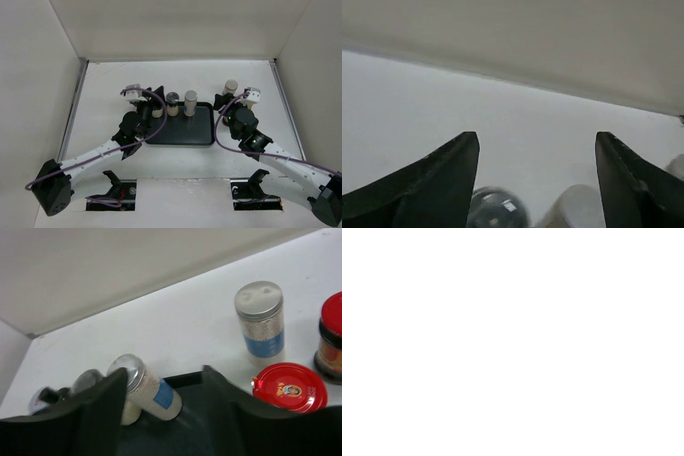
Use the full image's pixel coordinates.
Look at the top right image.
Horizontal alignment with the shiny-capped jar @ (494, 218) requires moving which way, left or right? Left, as far as I can tell.
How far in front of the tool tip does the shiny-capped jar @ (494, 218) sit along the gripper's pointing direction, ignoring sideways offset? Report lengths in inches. 1.3 inches more.
